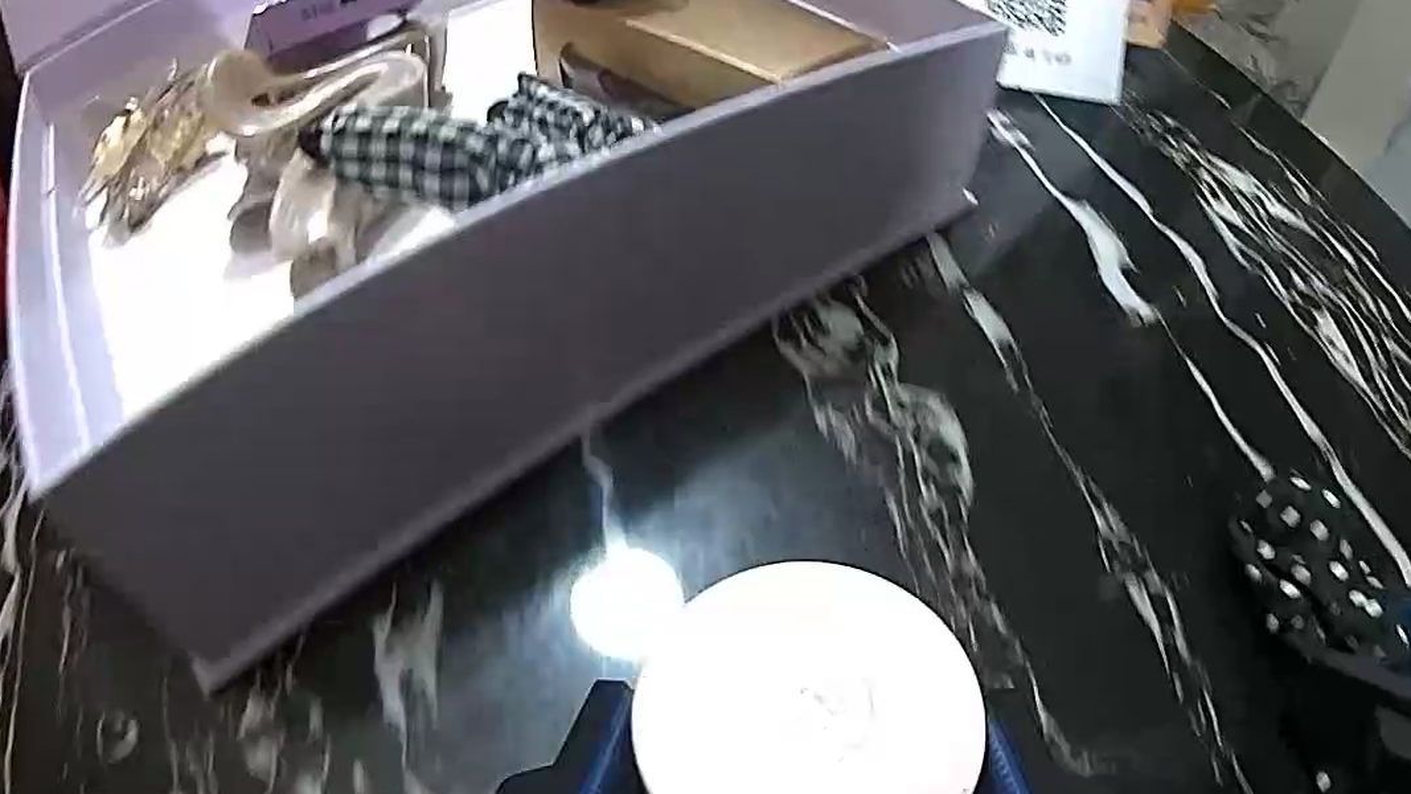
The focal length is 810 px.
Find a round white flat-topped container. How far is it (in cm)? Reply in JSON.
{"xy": [804, 711], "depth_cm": 10.6}
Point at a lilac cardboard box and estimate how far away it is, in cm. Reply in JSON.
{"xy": [306, 461], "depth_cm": 10.8}
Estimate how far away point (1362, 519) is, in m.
0.171
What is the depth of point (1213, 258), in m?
0.225
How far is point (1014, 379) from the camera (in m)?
0.180
